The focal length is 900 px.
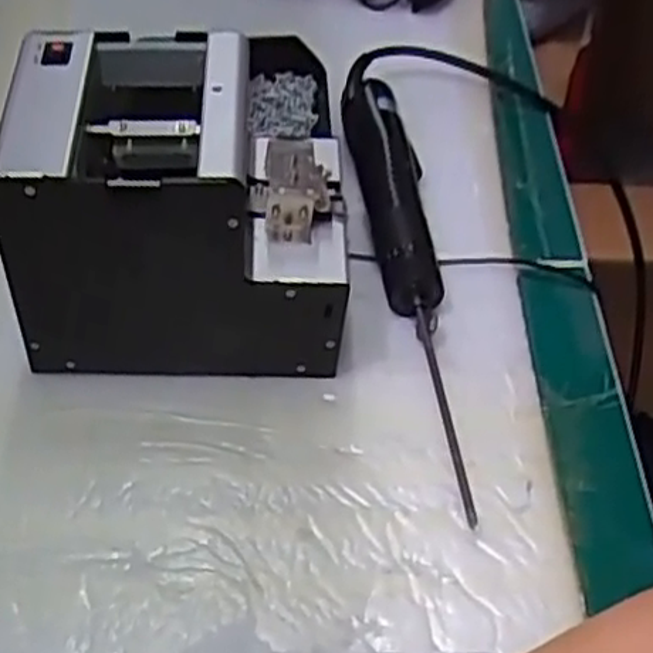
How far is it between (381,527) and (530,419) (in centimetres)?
11.0

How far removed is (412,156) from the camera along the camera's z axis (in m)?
0.633

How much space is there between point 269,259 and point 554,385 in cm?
18.7

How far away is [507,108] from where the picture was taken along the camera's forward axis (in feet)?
2.362

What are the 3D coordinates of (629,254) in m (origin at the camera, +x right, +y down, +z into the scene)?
(0.335, -0.072, 1.105)

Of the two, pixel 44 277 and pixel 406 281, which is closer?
pixel 44 277

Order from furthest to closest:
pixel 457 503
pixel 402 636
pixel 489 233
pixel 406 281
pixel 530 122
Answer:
1. pixel 530 122
2. pixel 489 233
3. pixel 406 281
4. pixel 457 503
5. pixel 402 636

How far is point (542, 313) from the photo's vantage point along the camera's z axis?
0.589 m

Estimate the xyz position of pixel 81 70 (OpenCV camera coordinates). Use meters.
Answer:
(-0.129, -0.132, 0.483)

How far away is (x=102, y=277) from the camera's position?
470 mm

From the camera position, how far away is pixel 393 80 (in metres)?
0.705

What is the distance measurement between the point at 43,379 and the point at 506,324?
28.0 centimetres

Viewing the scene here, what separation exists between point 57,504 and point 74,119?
7.89 inches

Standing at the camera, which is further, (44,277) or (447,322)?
(447,322)

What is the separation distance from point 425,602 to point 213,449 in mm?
140

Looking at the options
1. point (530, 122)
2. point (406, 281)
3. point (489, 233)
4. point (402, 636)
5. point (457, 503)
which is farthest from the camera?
point (530, 122)

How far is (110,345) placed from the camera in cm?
50.7

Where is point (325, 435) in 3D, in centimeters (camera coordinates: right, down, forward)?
(-0.1, 6.1, 50.4)

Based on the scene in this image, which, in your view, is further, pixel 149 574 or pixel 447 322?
pixel 447 322

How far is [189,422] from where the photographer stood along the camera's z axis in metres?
0.499

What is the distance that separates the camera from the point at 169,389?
1.692 ft

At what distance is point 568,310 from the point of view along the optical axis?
0.595 metres

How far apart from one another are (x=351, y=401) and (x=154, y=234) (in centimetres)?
15.2
